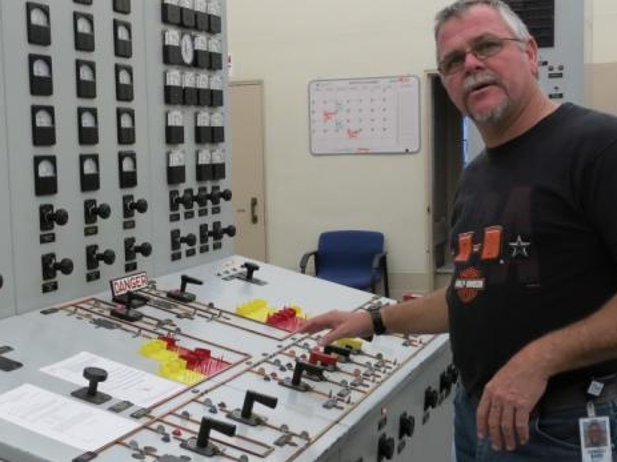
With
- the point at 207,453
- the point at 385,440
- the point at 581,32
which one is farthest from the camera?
the point at 581,32

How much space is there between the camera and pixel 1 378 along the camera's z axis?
1.74 metres

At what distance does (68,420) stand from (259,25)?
18.5 feet

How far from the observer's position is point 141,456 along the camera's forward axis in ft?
5.04

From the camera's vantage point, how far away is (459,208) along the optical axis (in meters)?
1.90

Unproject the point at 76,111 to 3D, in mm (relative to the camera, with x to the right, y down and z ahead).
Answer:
(-609, -316, 2340)

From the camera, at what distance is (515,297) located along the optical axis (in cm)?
170

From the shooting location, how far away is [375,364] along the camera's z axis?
2377 mm

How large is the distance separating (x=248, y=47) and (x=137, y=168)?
14.7 ft

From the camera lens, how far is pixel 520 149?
5.78 ft

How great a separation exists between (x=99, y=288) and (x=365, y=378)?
77cm

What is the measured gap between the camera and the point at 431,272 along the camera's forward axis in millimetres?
6641

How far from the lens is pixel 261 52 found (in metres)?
6.92

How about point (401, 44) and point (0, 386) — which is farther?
point (401, 44)

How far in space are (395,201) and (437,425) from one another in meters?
3.81

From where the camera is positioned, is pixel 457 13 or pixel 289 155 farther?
pixel 289 155

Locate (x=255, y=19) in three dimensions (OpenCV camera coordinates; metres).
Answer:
(-0.41, -1.60, 6.91)

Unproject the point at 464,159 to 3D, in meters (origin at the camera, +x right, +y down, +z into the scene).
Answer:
(1.12, -0.52, 6.88)

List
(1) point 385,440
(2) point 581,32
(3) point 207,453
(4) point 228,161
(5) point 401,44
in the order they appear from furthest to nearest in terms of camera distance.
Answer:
1. (5) point 401,44
2. (2) point 581,32
3. (4) point 228,161
4. (1) point 385,440
5. (3) point 207,453

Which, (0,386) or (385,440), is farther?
(385,440)

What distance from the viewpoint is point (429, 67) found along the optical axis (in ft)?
21.4

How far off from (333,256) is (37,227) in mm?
4532

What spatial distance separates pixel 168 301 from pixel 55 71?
0.70 metres
